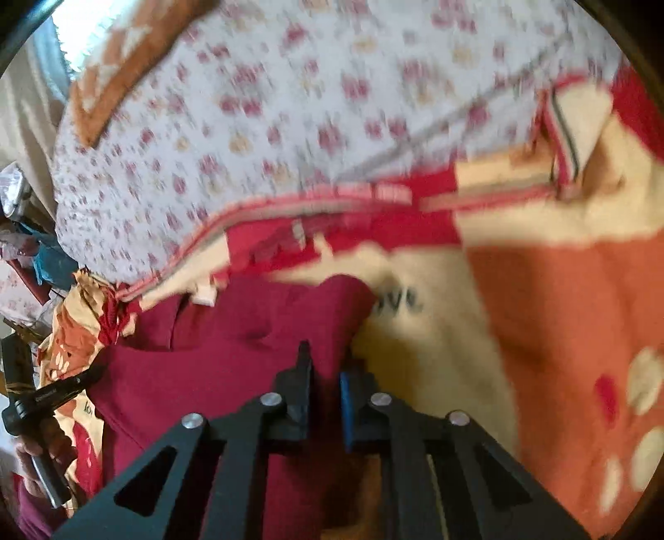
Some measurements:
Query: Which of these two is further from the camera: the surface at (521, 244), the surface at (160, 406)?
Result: The surface at (160, 406), it's more distant.
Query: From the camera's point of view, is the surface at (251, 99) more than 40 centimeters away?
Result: no
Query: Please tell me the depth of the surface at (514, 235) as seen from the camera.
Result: The camera is 15.1 centimeters from the surface at (514, 235).
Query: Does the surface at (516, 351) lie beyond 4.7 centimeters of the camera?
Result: yes
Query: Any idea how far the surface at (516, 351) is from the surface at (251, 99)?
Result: It comes to 32.2 centimeters.
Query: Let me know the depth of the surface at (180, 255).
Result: About 35.2 centimeters.
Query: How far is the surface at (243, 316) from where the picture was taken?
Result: 21.6 centimeters, roughly.
